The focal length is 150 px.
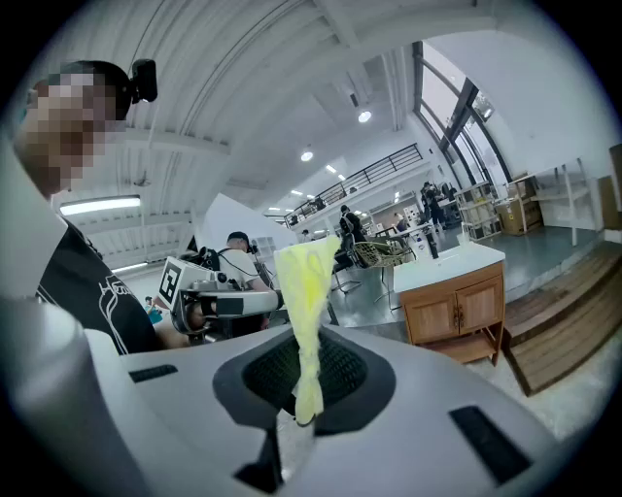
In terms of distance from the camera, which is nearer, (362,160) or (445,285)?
(445,285)

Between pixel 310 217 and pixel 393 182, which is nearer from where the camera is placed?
pixel 393 182

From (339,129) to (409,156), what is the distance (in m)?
3.295

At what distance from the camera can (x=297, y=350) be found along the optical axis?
8.6cm

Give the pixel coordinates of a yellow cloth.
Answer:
[306,290]

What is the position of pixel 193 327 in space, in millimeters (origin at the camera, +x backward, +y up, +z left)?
(-163, -110, 166)

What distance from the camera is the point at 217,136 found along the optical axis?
1388mm

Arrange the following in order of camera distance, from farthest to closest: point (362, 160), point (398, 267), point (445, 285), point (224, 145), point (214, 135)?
point (362, 160)
point (224, 145)
point (214, 135)
point (398, 267)
point (445, 285)

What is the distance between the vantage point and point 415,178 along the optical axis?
499.9 cm

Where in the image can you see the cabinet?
[456,309]

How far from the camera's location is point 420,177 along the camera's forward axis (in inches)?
192.06

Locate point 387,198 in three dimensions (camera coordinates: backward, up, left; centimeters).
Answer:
(-580.7, 228.0, -337.5)

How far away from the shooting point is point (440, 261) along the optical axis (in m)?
0.723

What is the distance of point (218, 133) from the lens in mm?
1353

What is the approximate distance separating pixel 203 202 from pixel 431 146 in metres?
7.211

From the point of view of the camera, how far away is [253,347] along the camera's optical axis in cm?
6.3

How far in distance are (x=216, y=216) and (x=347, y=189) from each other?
563.0cm

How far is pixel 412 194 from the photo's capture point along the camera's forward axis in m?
5.233

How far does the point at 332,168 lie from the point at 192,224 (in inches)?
225.80
